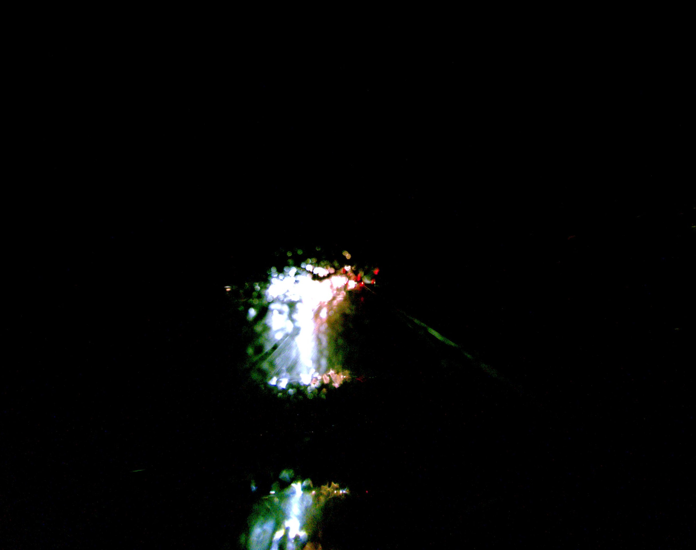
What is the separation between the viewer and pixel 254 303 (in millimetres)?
14328

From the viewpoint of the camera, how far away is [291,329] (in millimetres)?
7038

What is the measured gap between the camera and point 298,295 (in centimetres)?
1583

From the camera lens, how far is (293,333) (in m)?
6.86

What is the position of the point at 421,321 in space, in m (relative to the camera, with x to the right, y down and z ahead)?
(2.12, 1.48, 8.06)

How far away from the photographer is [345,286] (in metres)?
22.6

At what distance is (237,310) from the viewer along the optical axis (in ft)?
36.8

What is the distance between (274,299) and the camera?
1556 centimetres

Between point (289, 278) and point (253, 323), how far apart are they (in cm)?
765

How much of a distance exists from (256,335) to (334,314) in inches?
151

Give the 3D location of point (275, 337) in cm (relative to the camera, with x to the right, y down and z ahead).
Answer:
(-193, 160, 654)

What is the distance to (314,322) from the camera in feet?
27.8

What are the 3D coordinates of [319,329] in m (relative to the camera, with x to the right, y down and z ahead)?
(-0.97, 1.58, 7.44)

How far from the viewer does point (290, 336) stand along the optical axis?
6559 mm
